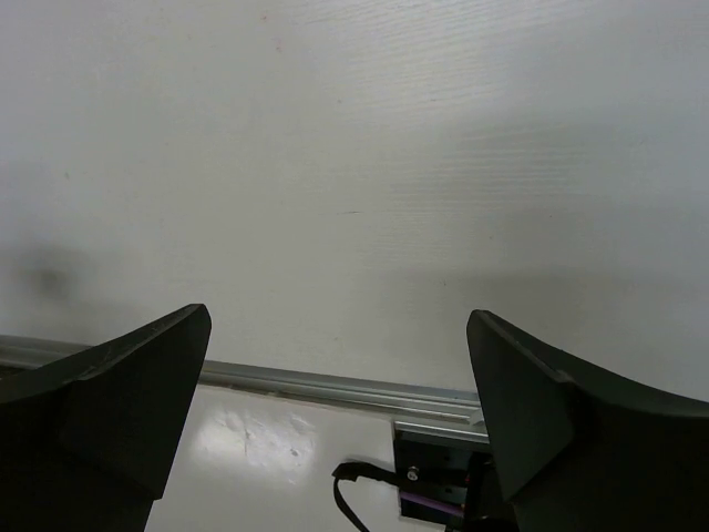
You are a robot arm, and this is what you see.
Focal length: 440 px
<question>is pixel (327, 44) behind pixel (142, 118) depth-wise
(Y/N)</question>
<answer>N</answer>
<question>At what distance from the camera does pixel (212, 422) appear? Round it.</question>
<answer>0.49m</answer>
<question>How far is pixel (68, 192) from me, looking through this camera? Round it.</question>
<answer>0.43m</answer>
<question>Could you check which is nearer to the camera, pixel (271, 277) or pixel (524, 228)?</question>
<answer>pixel (524, 228)</answer>
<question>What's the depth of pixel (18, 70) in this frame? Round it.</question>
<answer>0.39m</answer>
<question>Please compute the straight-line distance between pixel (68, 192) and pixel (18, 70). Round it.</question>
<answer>0.11m</answer>
